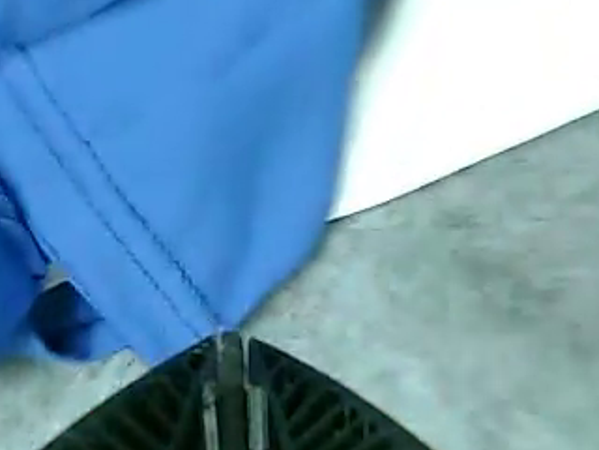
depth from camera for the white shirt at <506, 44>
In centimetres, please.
19.9
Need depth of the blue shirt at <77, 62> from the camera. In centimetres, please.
15.4
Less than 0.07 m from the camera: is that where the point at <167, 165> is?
No.
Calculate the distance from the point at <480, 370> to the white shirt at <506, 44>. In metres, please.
0.078
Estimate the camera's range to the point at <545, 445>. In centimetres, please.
21.0
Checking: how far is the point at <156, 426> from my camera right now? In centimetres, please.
10.5
